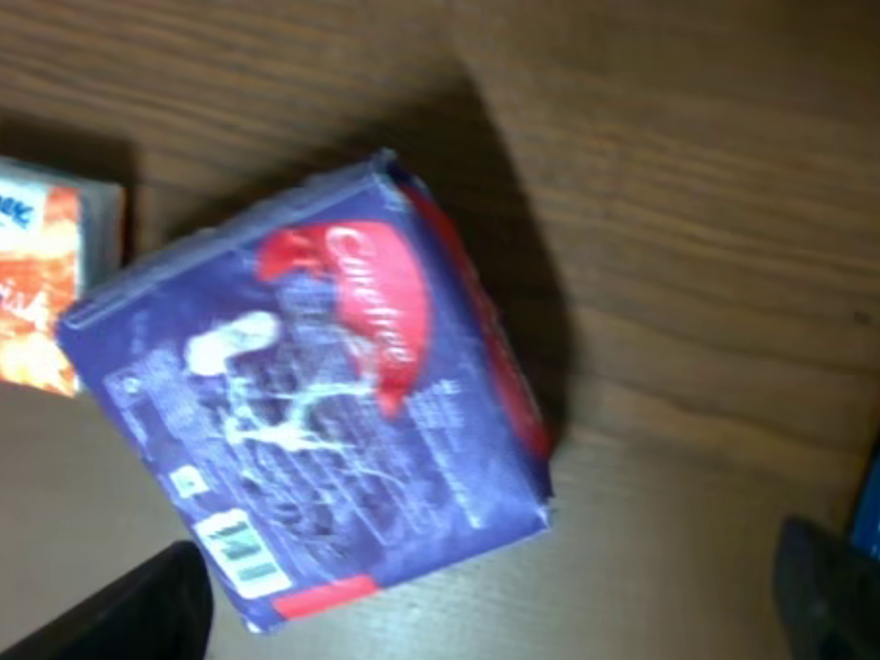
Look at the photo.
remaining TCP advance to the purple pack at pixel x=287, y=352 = 9.0cm
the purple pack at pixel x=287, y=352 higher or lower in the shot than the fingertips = Higher
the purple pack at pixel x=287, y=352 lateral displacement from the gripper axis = Left by 5.3cm
